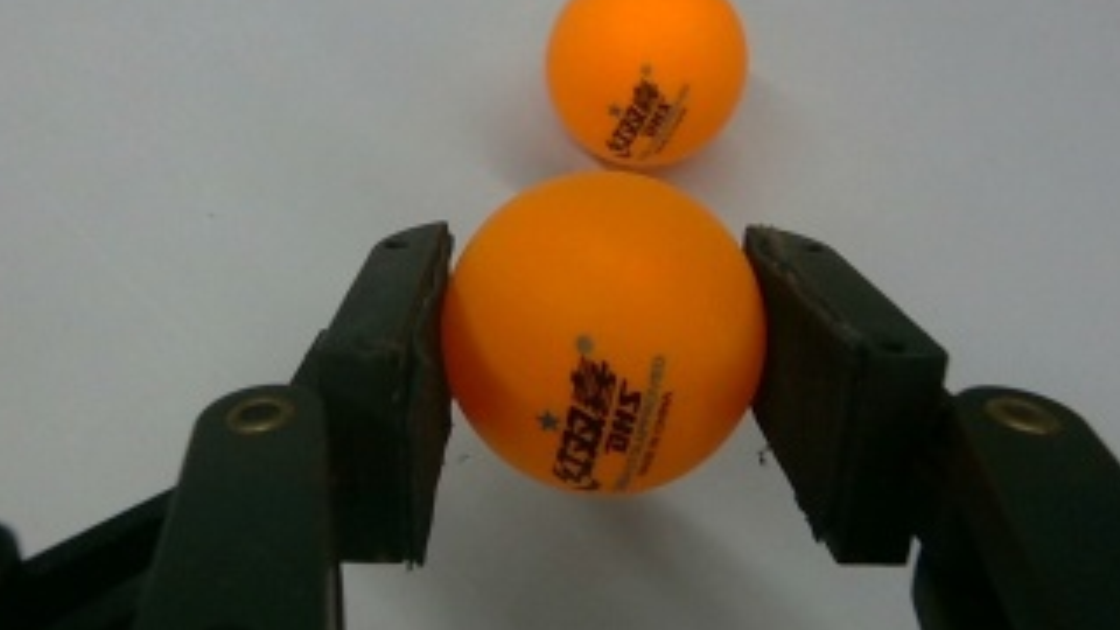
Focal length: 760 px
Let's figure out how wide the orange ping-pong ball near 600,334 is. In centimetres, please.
3.3 centimetres
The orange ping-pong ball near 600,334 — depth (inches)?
2.6 inches
